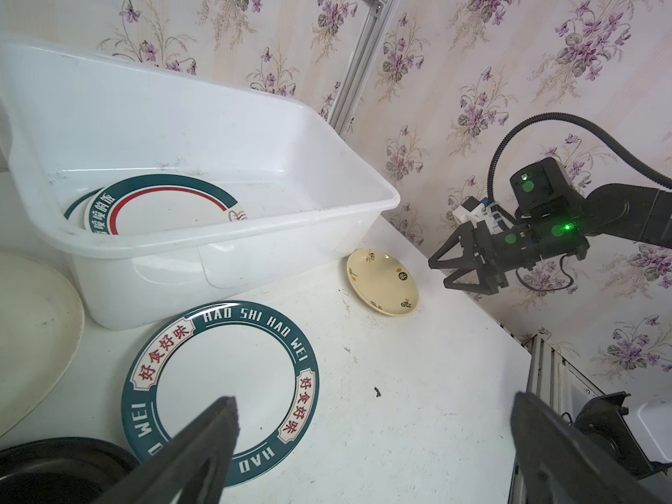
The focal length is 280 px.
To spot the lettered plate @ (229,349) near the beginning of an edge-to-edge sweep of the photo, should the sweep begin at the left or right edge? left
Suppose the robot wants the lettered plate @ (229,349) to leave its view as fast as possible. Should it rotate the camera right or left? right
